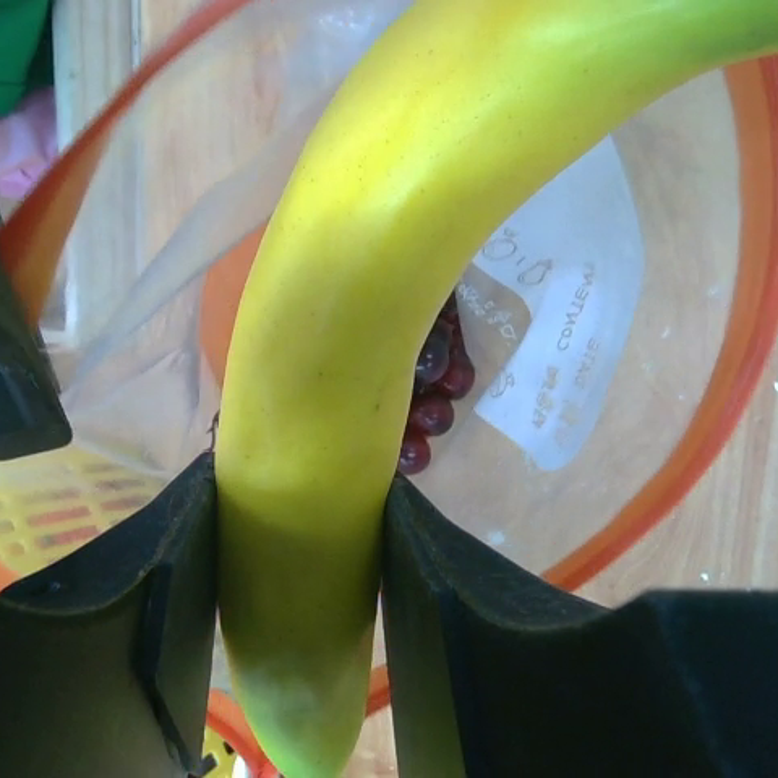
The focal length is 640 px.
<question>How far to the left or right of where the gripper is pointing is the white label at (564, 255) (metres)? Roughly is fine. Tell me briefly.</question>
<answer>About 0.10 meters to the right.</answer>
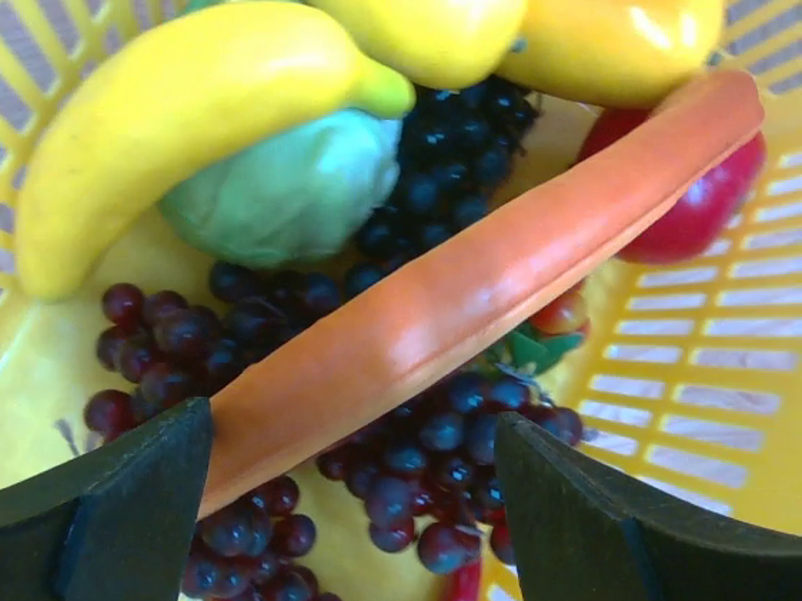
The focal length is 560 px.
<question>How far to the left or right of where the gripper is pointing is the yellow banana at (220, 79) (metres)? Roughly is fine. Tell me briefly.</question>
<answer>About 0.04 meters to the left.</answer>
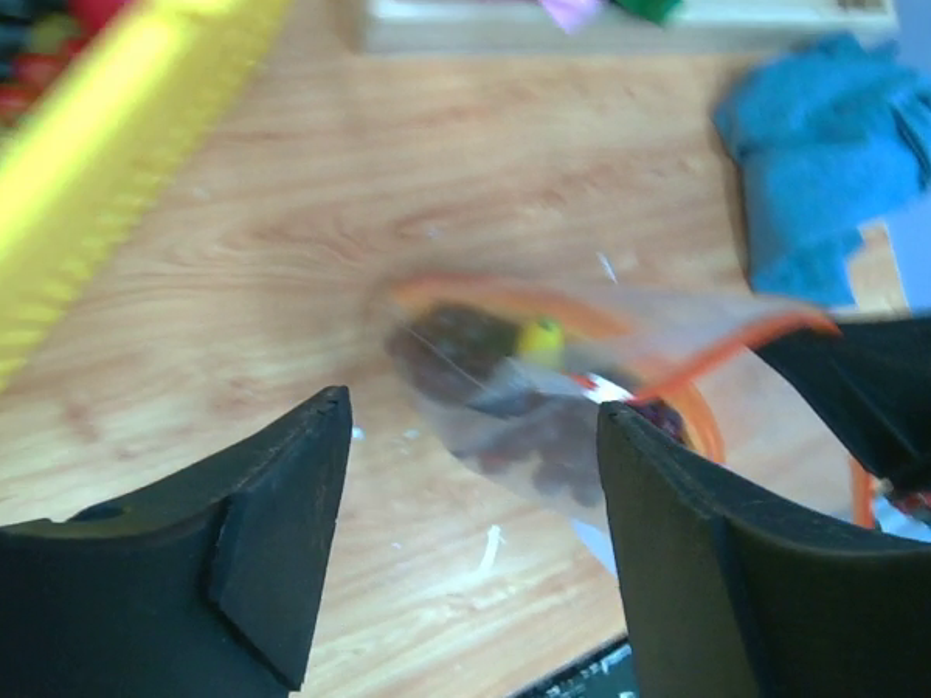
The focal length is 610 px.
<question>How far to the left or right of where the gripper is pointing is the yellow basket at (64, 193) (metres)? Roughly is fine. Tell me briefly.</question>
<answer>About 0.12 meters to the left.</answer>
